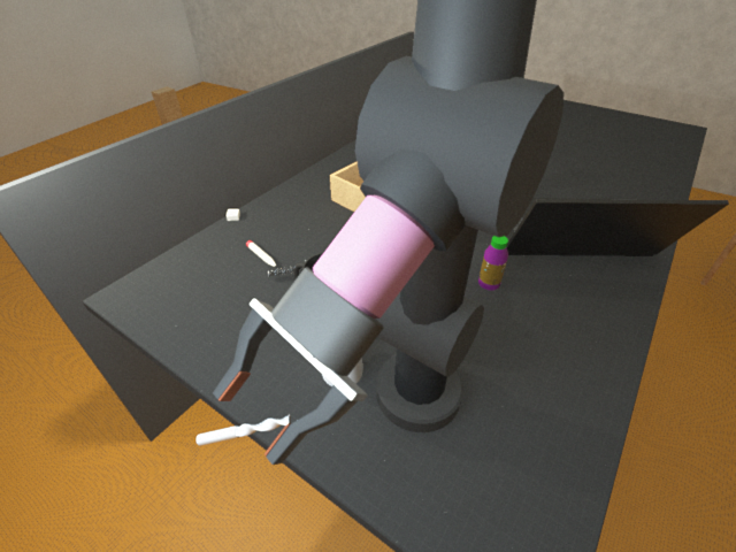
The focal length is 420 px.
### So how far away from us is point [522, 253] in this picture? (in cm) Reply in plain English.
Around 96.6cm.

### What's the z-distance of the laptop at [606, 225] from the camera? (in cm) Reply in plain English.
It's roughly 84.3cm from the lens.

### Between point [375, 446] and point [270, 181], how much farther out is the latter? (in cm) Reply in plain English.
The gap is 91.0cm.

